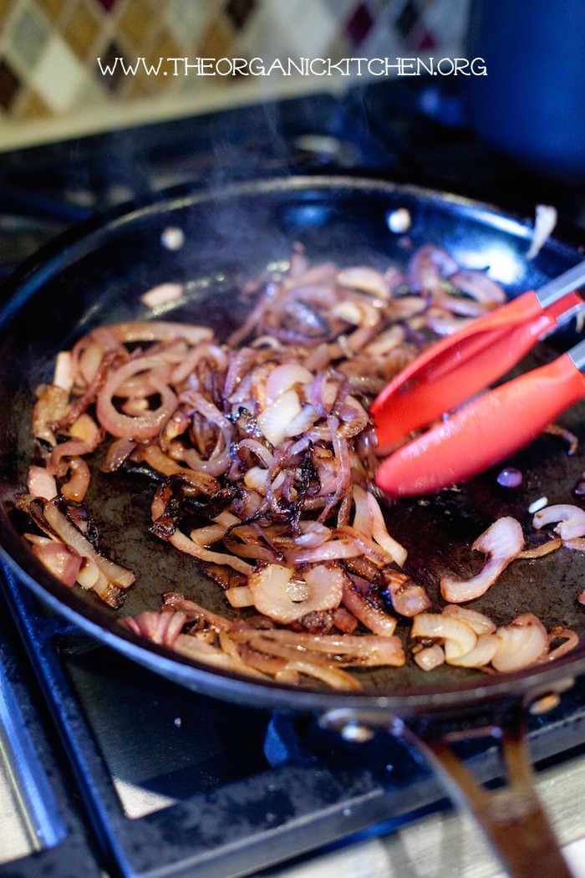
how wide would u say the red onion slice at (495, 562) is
18mm
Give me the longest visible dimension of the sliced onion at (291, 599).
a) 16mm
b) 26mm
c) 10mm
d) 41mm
d)
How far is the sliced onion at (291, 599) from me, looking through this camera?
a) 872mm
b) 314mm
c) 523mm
c)
